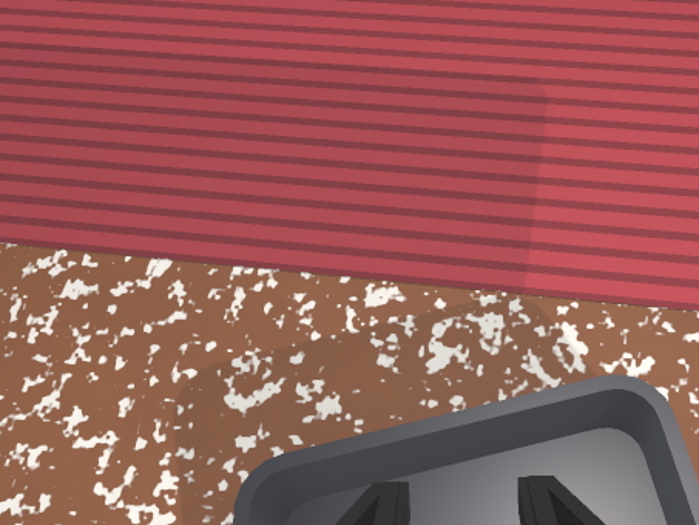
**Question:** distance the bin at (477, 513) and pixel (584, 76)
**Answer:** 1.25 m

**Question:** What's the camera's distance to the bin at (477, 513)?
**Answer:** 0.47 m

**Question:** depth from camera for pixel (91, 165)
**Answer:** 1.67 m

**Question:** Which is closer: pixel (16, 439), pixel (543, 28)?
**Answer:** pixel (16, 439)

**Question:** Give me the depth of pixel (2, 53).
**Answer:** 1.84 m

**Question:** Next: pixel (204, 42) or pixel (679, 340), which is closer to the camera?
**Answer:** pixel (679, 340)

